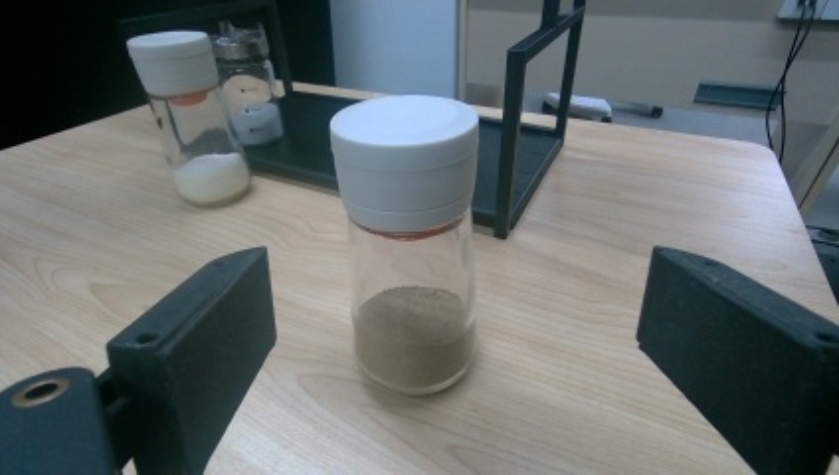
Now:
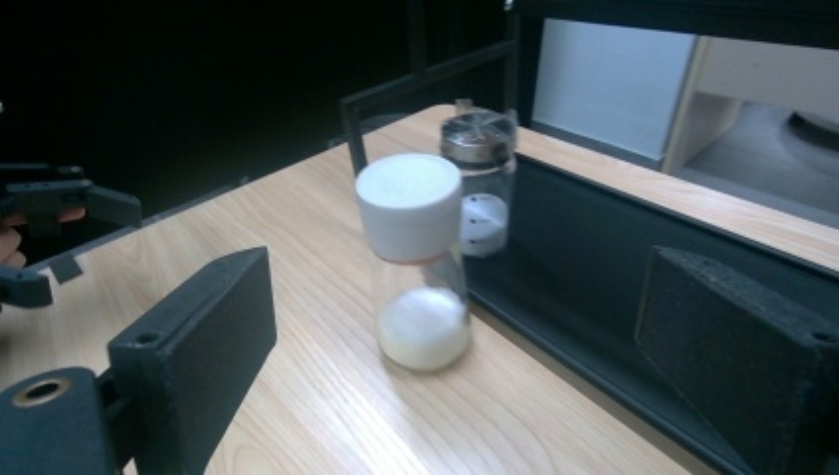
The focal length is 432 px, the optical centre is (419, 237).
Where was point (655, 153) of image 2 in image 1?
hidden
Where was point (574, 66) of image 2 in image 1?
[374, 72]
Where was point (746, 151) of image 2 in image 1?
hidden
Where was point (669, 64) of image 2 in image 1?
[446, 64]
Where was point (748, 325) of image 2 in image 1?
on the gripper
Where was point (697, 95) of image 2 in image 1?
[471, 88]
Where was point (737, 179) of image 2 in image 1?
hidden
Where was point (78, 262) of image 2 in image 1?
out of view
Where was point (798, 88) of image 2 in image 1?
[530, 74]
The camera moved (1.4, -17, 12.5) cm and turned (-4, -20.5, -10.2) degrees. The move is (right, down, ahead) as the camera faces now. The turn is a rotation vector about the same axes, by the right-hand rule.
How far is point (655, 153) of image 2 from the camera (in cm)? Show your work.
Match in image 1: hidden, so can't triangulate
Depth by eye ~ 160.0 cm
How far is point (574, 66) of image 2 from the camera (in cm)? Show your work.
Match in image 1: (374, 72)
Lens distortion: small
Without the rotation = (374, 72) rotated by (4, 20.5, 10.2) degrees = (567, 37)
Parallax in y = 37 - 66 = -29 px
Pixels from centre = 37 - 237 = -200 px
Depth = (focal length * move down - pixels from centre * move ahead) / parallax = (432 * (-17) - (-200) * 12.5) / (-29) = (-7344 - (-2500)) / (-29) = -4844 / (-29) = 167.0 cm
